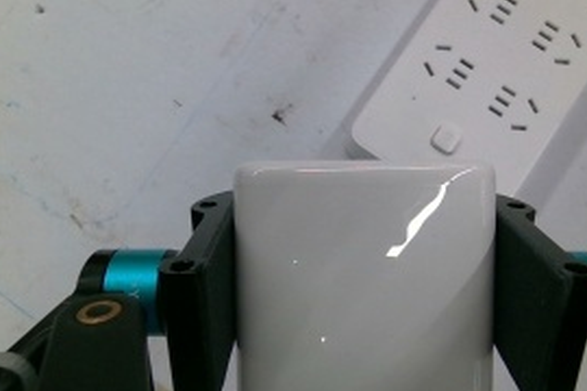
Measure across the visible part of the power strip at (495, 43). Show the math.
Actual size ≈ 8.4 cm
Edge pixels: (438, 7), (577, 96)
Apparent size = √((577 - 438)² + (96 - 7)²) = 165 px
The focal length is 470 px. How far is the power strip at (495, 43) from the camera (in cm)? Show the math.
Distance from the camera = focal length · actual size / apparent size = 470 · 8.4 / 165 = 23.9 cm
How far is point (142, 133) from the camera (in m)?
0.27
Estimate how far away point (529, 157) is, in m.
0.23
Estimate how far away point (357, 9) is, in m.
0.27
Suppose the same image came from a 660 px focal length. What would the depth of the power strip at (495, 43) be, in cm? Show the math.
Distance from the camera = focal length · actual size / apparent size = 660 · 8.4 / 165 = 33.6 cm
